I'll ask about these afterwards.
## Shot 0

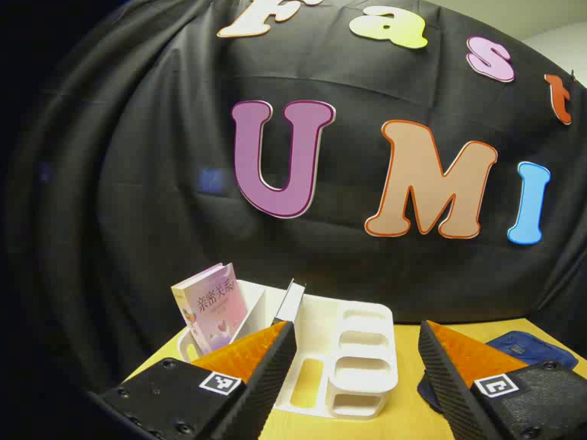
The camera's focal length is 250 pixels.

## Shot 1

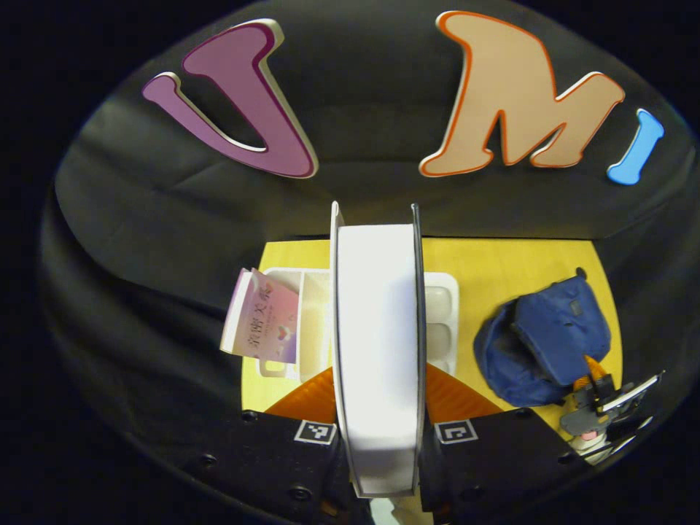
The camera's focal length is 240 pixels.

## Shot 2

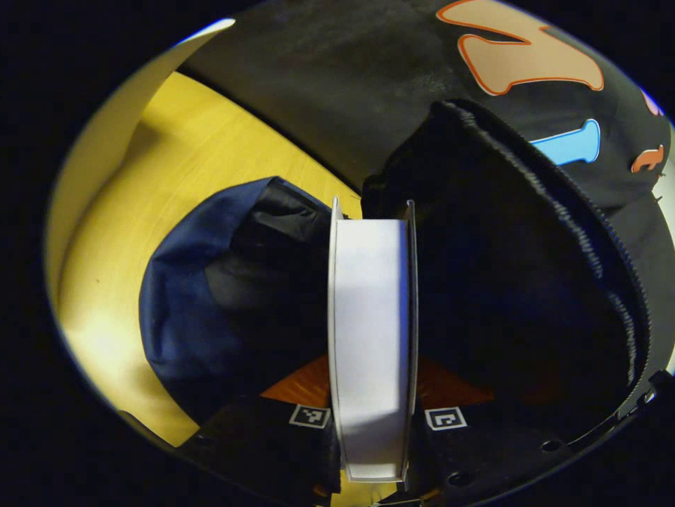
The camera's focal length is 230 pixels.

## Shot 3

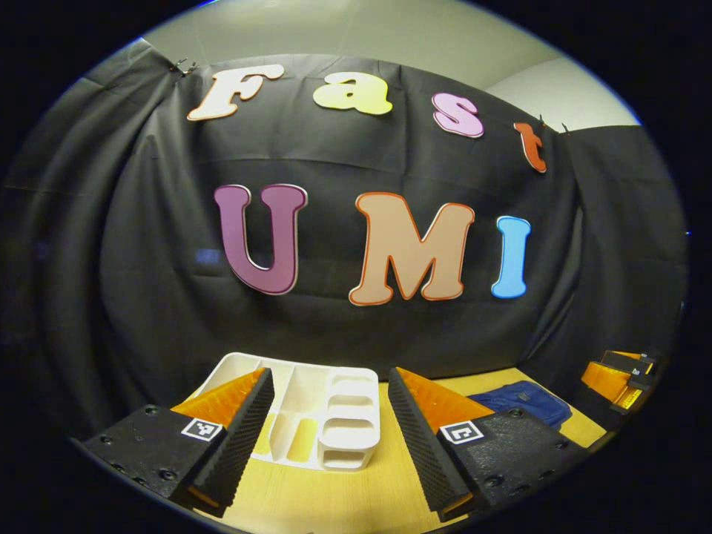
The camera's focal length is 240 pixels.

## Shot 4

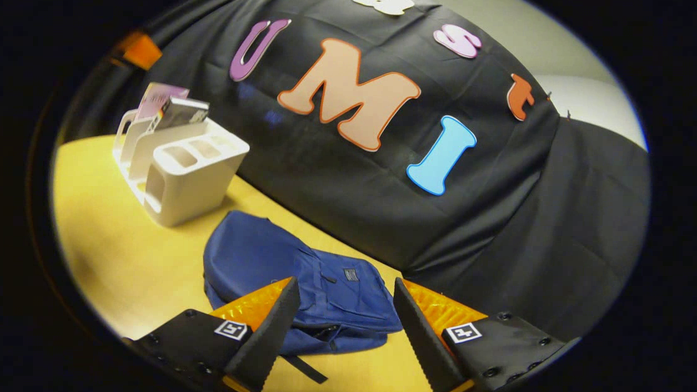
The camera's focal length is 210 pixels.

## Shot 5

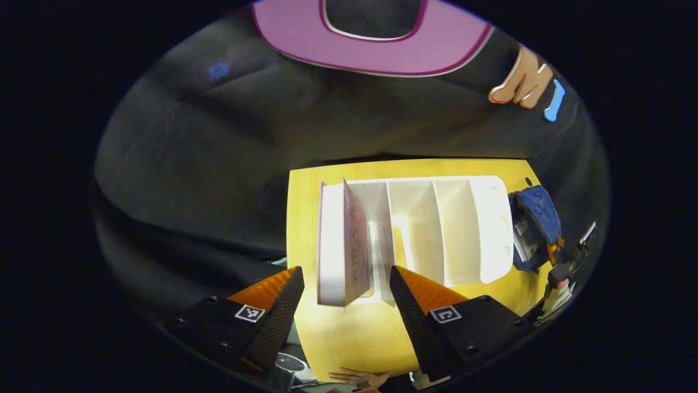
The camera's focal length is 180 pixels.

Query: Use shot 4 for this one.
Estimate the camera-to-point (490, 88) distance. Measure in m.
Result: Depth: 0.497 meters.
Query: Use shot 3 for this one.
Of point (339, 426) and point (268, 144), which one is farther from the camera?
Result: Point (268, 144), by depth.
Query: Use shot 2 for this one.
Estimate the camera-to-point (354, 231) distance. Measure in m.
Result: It's roughly 0.103 meters from the lens.
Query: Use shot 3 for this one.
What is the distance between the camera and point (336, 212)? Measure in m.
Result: The camera is 0.577 meters from point (336, 212).
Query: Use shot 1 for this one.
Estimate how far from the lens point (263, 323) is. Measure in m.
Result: I'd say 0.375 meters.
